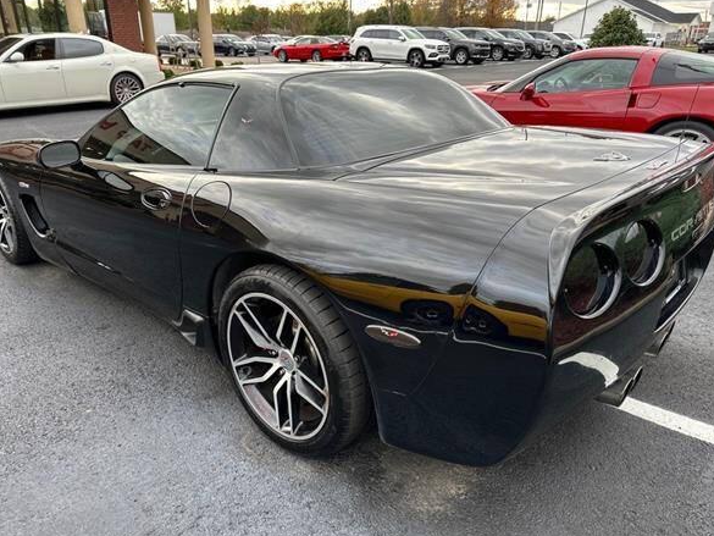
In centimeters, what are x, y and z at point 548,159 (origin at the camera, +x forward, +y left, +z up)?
(230, -76, 43)

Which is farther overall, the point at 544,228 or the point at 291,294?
the point at 291,294

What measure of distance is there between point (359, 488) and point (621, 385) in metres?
0.98

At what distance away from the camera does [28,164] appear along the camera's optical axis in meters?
3.54

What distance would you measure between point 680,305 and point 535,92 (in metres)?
4.61

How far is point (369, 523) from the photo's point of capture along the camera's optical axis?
196 centimetres

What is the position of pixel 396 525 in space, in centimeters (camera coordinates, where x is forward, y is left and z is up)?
(194, -13, -86)

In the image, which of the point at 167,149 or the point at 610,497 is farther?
the point at 167,149

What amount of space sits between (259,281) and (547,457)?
50.4 inches

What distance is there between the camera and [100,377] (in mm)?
2887

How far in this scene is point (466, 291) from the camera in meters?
1.61

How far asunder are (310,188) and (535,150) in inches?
39.9

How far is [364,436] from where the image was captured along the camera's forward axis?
240cm

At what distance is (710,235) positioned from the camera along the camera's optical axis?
2421 millimetres

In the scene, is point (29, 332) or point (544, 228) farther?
point (29, 332)

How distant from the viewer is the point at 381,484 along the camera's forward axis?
7.00ft

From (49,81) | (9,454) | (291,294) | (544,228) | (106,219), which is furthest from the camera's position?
(49,81)

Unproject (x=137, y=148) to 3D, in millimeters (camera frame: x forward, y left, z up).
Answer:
(2934, 1089, 592)

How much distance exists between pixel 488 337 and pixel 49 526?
163 cm

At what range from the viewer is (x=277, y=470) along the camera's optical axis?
2.23 metres

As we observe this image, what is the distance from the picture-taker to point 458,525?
1929mm

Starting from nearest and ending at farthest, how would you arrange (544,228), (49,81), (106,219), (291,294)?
(544,228) < (291,294) < (106,219) < (49,81)

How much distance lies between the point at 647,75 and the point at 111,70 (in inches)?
403
